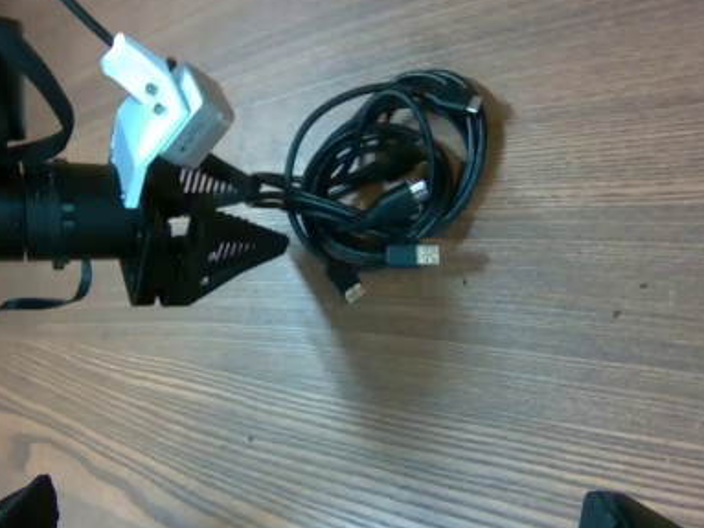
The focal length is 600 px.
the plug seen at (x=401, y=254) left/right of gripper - right
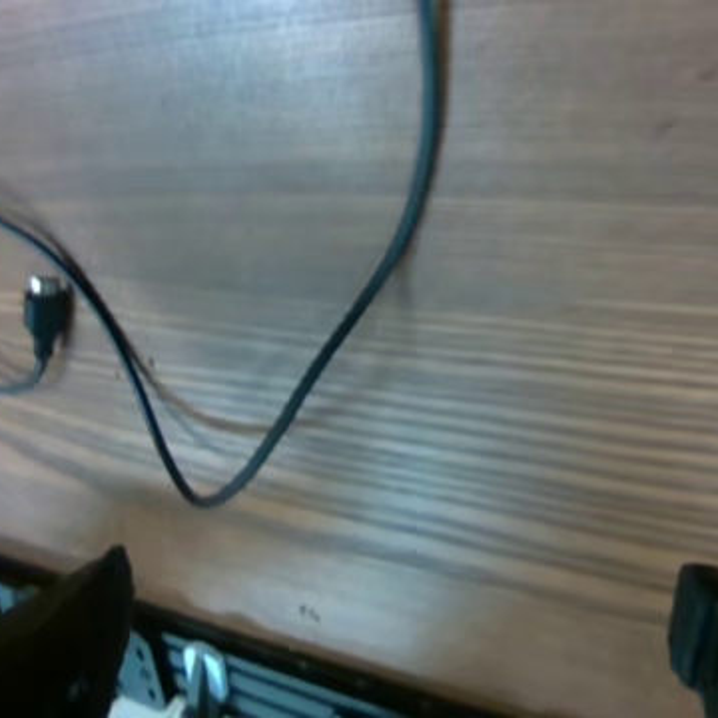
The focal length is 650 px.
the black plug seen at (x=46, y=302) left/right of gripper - left
